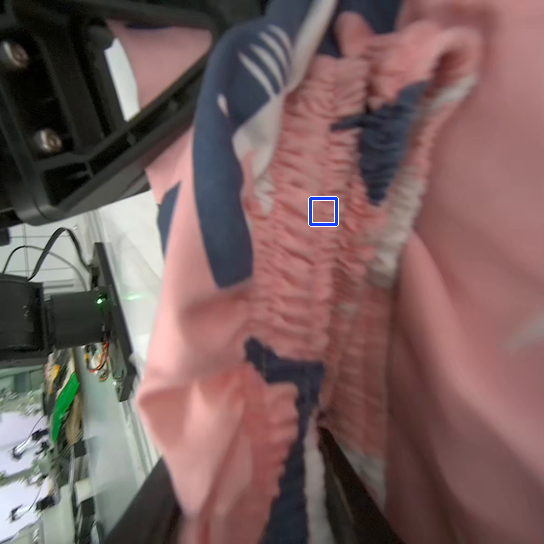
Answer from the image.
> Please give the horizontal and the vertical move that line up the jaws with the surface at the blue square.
Needs 1.5 centimetres to the right and 6.8 centimetres up to point at the surface at the blue square.
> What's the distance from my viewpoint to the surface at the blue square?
Somewhere near 7.1 centimetres.
